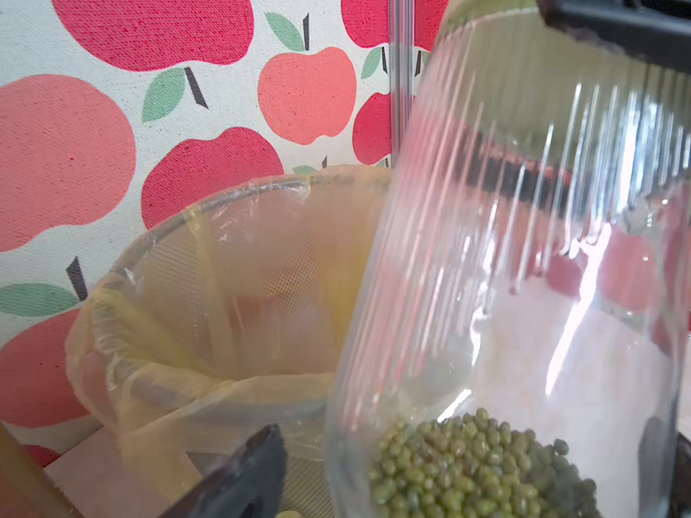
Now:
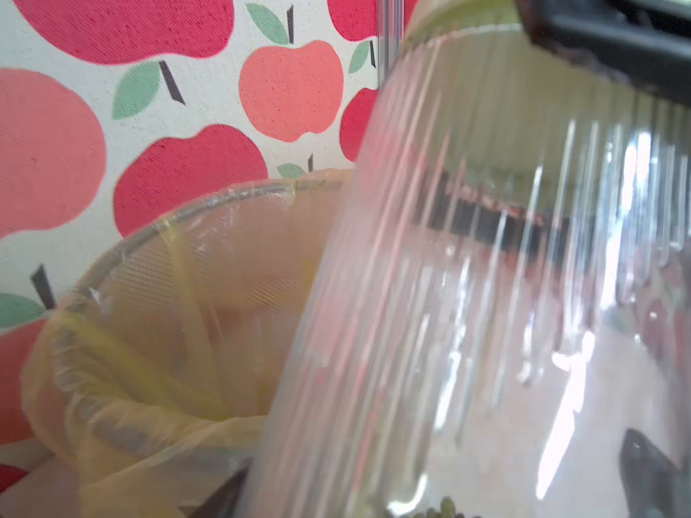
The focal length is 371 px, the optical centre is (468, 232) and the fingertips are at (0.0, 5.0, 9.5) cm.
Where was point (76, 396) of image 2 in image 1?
[115, 358]
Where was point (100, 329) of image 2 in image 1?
[135, 305]
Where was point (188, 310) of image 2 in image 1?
[211, 296]
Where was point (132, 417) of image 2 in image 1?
[165, 377]
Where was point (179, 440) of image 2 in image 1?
[208, 394]
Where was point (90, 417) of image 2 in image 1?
[129, 375]
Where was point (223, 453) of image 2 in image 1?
[247, 409]
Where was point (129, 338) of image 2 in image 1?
[160, 316]
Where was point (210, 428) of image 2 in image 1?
[235, 385]
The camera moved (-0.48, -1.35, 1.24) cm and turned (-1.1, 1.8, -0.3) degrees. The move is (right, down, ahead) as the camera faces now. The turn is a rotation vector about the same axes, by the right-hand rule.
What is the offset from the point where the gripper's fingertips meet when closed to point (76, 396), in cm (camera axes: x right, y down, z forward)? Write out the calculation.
In image 1: (115, 358)
Lens distortion: small
Corrected for the turn = (115, 358) rotated by (1.1, -1.8, 0.3) degrees = (94, 352)
Shift in y = 352 − 396 = -44 px
Pixels from centre = 352 − 232 = 120 px
Depth = (focal length × move down − pixels from centre × move ahead) ÷ shift = (371 × (-1.35) − 120 × 1.24) ÷ (-44) = (-500.85 − 148.8) ÷ (-44) = -649.65 ÷ (-44) = 14.8 cm
Right of the camera ≈ -15.7 cm
Down from the camera ≈ 6.2 cm
From the fingertips = (right, down, depth) − fingertips = (-15.7, 6.2, 14.8) − (0.0, 5.0, 9.5) = (-15.7, 1.2, 5.3) cm
Would the fingertips close on that exact spot? no
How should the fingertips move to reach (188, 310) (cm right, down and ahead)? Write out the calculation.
In image 1: (211, 296)
Lens distortion: small
Corrected for the turn = (211, 296) rotated by (1.1, -1.8, 0.3) degrees = (194, 289)
Shift in y = 289 − 310 = -21 px
Pixels from centre = 289 − 232 = 57 px
Depth = (focal length × move down − pixels from centre × move ahead) ÷ shift = (371 × (-1.35) − 57 × 1.24) ÷ (-21) = (-500.85 − 70.68) ÷ (-21) = -571.53 ÷ (-21) = 27.2 cm
Right of the camera ≈ -20.6 cm
Down from the camera ≈ 5.3 cm
From the fingertips = (right, down, depth) − fingertips = (-20.6, 5.3, 27.2) − (0.0, 5.0, 9.5) = (-20.6, 0.3, 17.7) cm
Would the fingertips close on that exact spot? no
